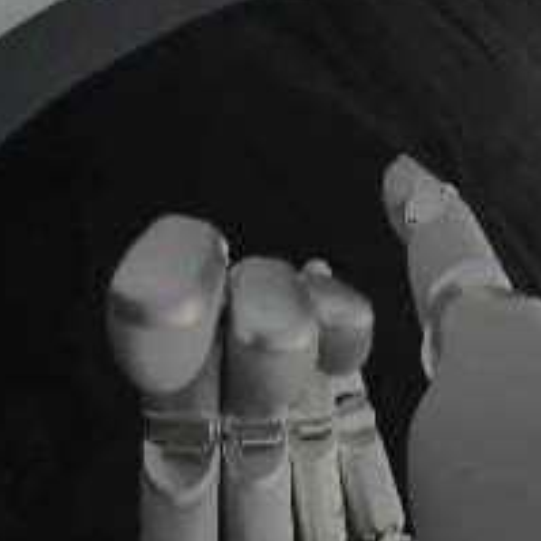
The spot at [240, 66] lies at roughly seventy-seven centimetres from the camera.
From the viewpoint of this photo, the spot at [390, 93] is eighty-nine centimetres away.
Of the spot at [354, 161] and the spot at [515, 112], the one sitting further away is the spot at [515, 112].
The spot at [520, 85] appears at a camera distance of one hundred eighteen centimetres.
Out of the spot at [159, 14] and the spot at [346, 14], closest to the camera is the spot at [159, 14].
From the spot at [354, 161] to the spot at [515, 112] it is eighty centimetres.
